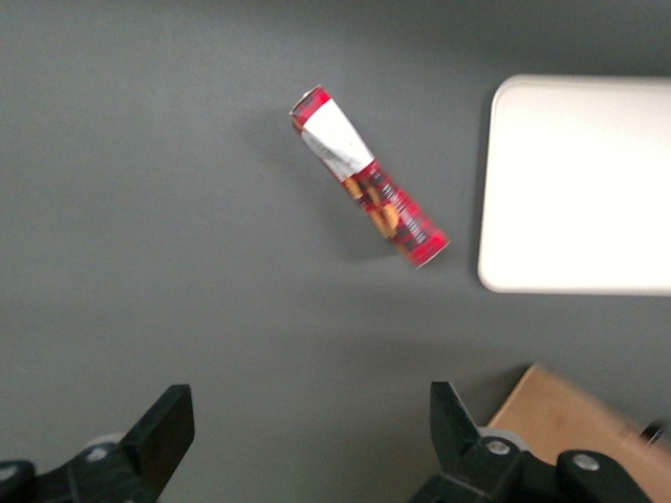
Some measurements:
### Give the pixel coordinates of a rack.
There isn't a rack in this view.

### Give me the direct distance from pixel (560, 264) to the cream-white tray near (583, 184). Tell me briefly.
roughly 10.8 centimetres

